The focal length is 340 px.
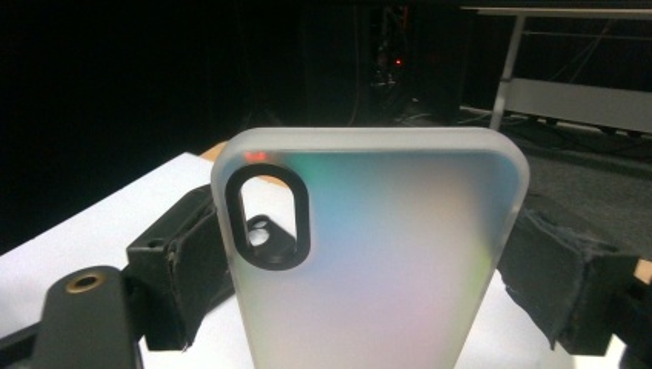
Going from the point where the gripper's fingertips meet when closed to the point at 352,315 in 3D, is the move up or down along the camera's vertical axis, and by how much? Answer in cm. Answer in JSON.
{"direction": "down", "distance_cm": 2.9}

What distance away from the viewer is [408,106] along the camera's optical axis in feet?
6.96

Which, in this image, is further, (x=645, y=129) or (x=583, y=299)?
(x=645, y=129)

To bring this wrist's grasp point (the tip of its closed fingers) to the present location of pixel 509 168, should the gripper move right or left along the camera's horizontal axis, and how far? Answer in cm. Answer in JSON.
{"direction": "right", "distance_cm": 2.8}

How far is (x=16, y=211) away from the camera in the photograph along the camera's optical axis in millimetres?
895

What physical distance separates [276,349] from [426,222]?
0.06 meters

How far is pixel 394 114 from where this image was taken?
1962 mm

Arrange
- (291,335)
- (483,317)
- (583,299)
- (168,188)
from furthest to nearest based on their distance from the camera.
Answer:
(168,188), (483,317), (291,335), (583,299)

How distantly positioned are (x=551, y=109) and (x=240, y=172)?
170.2 cm

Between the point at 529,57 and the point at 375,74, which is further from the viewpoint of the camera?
the point at 375,74

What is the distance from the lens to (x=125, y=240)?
425mm

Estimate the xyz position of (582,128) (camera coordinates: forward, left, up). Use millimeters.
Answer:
(1793, -1387, 300)

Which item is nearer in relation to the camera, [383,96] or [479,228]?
[479,228]

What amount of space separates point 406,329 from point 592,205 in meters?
1.64

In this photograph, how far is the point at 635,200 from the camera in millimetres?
1343

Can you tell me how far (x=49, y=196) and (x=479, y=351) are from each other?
3.771 feet

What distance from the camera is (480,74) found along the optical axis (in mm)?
1673

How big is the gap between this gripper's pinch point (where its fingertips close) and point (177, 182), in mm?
480

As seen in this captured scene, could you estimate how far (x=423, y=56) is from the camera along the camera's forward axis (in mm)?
1786

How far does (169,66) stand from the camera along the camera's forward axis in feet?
3.97

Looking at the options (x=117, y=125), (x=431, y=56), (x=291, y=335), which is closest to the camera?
(x=291, y=335)

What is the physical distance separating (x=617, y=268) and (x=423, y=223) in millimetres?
36

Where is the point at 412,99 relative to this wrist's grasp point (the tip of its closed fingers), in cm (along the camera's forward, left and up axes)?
(204.9, -55.7, 55.4)

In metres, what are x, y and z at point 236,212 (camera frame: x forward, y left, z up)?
(0.073, 0.020, -0.006)

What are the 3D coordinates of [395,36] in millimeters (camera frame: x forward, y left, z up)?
(1863, -395, 826)

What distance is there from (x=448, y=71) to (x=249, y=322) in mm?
1725

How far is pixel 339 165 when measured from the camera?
0.07 meters
